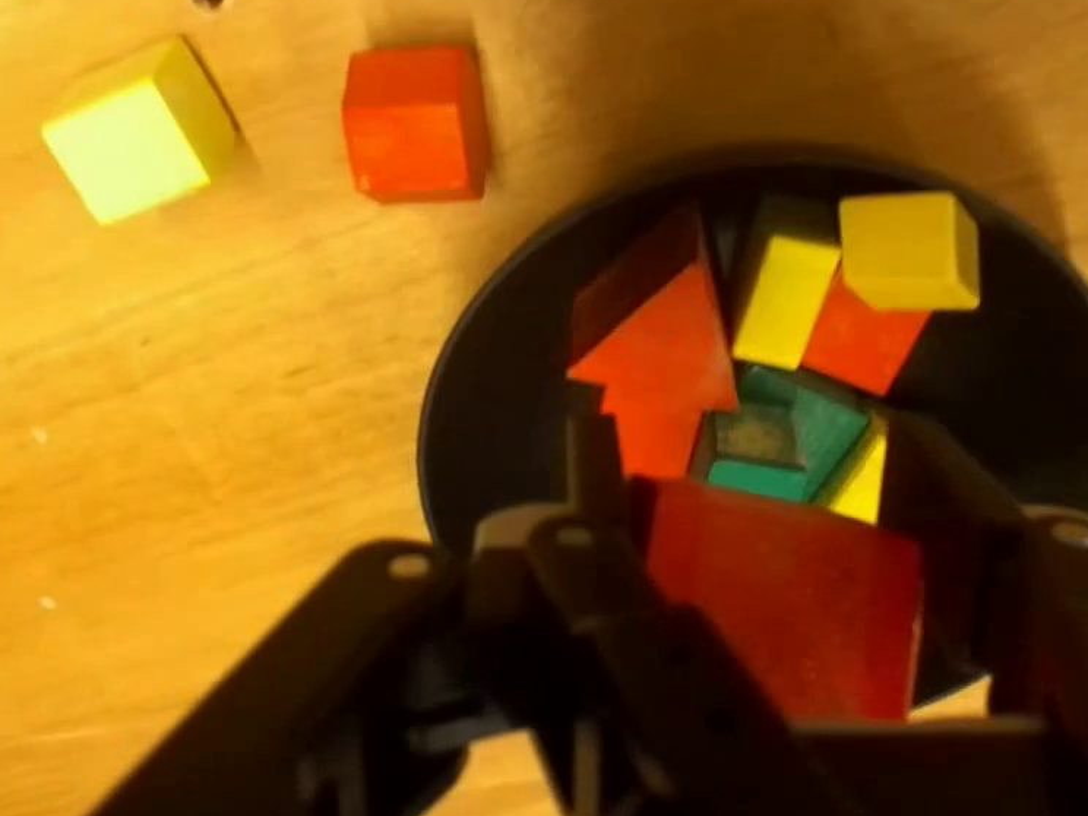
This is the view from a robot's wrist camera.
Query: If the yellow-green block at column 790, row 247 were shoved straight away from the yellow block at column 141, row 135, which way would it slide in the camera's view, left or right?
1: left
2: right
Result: 2
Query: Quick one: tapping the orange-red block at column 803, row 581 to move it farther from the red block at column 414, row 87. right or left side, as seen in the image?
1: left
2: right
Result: 1
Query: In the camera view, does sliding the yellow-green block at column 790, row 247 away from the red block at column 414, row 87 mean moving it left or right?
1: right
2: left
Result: 1
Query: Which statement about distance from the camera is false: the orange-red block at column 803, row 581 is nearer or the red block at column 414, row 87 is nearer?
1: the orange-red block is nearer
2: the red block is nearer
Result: 2
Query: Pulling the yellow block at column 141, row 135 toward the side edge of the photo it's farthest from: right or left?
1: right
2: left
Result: 1
